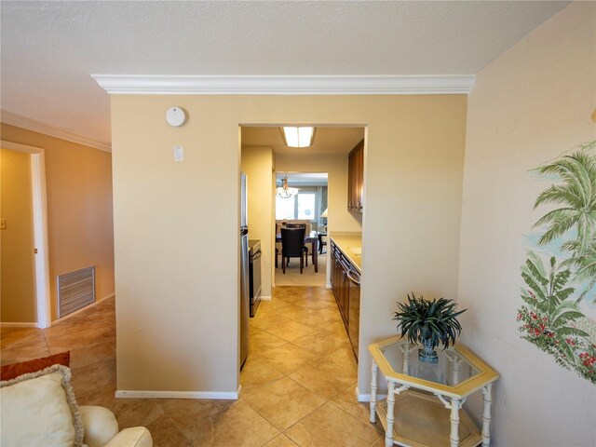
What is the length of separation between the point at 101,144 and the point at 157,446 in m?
3.77

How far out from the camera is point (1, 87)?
187cm

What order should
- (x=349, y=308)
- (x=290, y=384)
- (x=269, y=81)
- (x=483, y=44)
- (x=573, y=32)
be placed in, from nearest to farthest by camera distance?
(x=573, y=32) → (x=483, y=44) → (x=269, y=81) → (x=290, y=384) → (x=349, y=308)

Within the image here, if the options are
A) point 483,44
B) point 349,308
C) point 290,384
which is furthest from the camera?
point 349,308

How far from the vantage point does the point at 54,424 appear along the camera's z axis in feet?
2.86

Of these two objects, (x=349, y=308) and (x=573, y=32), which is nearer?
(x=573, y=32)

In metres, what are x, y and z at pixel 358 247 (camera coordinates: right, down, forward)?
(0.83, 0.33, 3.52)

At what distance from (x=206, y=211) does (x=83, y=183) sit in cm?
280

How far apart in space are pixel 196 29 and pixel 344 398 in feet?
8.27

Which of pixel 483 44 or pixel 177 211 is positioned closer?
pixel 483 44

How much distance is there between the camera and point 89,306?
3520mm

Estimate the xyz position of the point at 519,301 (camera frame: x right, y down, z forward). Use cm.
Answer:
(114, 40, 132)

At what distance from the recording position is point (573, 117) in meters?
1.06

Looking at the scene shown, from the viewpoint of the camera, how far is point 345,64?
60.9 inches

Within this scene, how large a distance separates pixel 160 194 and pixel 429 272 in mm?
2008

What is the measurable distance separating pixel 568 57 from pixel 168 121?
2.16 meters

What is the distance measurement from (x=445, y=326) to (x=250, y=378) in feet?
5.19

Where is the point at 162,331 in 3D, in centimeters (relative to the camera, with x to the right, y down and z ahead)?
(-100, 80, 188)

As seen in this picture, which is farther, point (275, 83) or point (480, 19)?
point (275, 83)

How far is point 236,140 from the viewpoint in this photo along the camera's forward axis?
1796 mm

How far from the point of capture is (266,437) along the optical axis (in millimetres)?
1596

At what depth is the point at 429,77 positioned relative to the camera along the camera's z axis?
1.68 metres

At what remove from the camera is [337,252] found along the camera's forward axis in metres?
3.64
